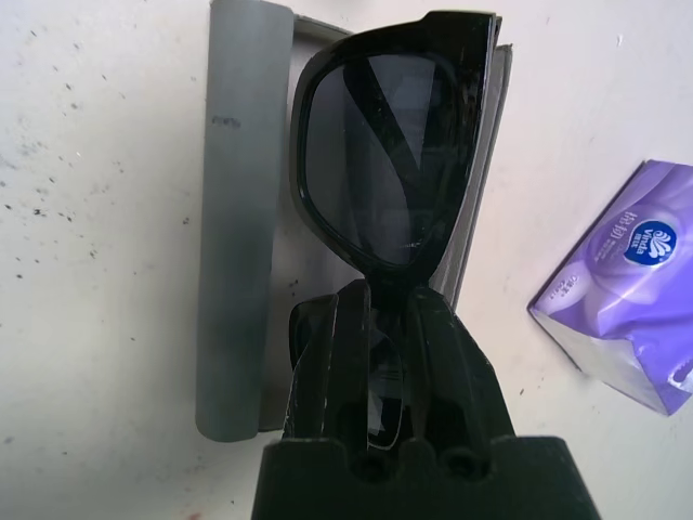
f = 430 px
Prompt: Tell me how far into the scene the black sunglasses near (396, 164) sits, measured from the camera. Tell me briefly.
Response: The black sunglasses near (396, 164) sits about 10.8 centimeters away.

Prompt: Tell me how far into the scene point (573, 109) sits, measured from the camera. Tell me briefly.
Response: Point (573, 109) sits about 21.8 centimeters away.

Prompt: Tell me how far into the scene point (334, 349) sits, measured from the camera. Tell me briefly.
Response: Point (334, 349) sits about 9.0 centimeters away.

